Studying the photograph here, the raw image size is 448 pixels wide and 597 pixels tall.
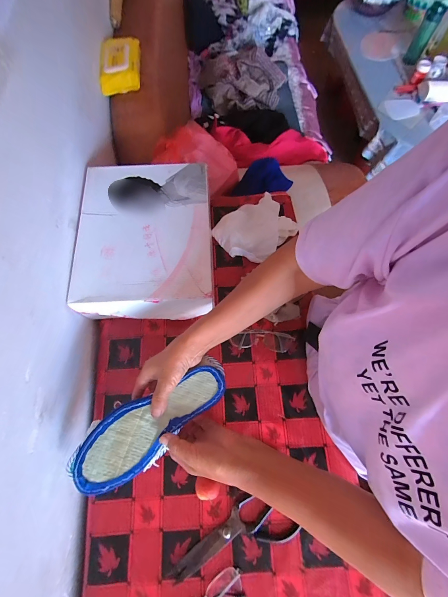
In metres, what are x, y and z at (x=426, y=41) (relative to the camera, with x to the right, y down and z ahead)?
(1.033, -1.315, 1.331)

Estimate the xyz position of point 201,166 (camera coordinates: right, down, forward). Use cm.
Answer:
(-4.5, -26.9, 53.2)

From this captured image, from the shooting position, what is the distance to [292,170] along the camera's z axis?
883 mm

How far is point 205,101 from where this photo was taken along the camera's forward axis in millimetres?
1274

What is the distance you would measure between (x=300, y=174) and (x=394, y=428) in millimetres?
848

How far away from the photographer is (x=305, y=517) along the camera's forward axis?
0.288 metres

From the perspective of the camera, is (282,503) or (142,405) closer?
(282,503)

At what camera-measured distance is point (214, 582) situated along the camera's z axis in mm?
382

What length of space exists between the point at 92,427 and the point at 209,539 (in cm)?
24.9

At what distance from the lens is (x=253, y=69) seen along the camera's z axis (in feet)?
3.956

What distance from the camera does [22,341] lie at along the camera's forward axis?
337mm

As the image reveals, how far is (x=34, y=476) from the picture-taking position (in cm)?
34.0

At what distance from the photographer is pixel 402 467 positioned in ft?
0.688

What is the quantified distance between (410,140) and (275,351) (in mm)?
1267

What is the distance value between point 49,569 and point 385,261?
552mm

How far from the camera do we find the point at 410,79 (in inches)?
50.86

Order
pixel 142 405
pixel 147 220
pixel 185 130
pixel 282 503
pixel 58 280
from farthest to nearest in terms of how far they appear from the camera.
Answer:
pixel 185 130, pixel 147 220, pixel 58 280, pixel 142 405, pixel 282 503

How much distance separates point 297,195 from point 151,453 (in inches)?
30.16

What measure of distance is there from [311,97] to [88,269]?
1.545 meters

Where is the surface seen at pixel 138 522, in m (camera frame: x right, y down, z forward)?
(-0.133, 0.350, 0.408)

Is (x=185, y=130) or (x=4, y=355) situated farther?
(x=185, y=130)

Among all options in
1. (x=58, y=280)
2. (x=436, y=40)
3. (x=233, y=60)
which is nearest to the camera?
(x=58, y=280)

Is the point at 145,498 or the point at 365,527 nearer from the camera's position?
the point at 365,527
